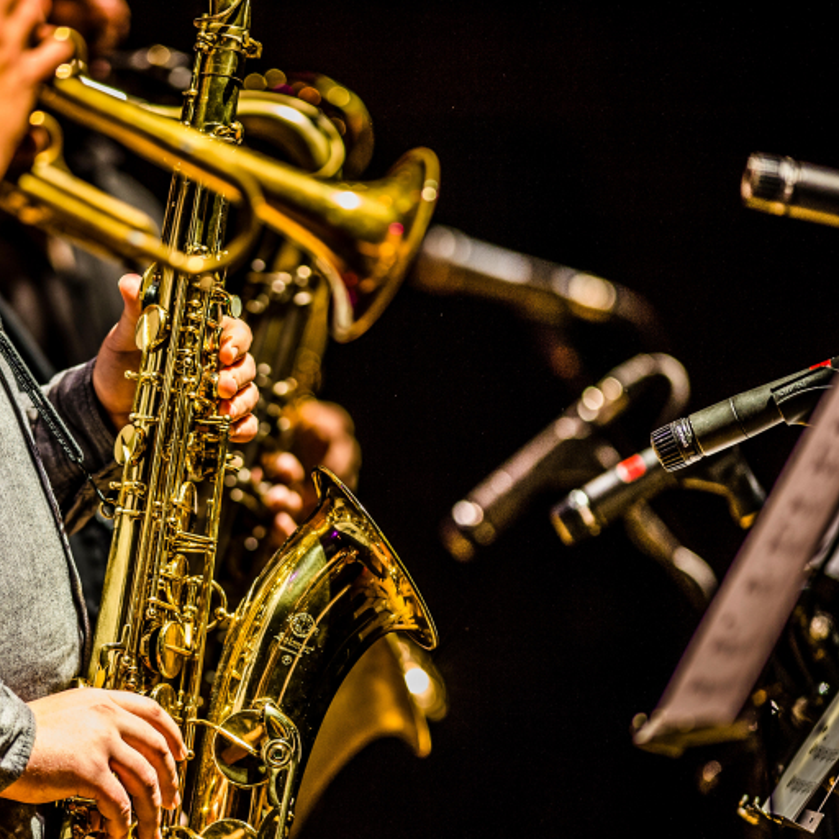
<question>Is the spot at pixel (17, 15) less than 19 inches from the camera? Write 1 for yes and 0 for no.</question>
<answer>0</answer>
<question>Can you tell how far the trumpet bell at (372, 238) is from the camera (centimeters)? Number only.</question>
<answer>99.0</answer>
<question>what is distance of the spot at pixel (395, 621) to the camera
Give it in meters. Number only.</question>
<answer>1.273</answer>
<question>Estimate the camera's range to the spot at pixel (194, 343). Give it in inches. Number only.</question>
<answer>47.9</answer>
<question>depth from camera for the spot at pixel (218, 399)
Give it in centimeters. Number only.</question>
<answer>122.5</answer>
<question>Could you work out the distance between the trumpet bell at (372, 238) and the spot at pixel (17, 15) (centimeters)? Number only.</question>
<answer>26.8</answer>
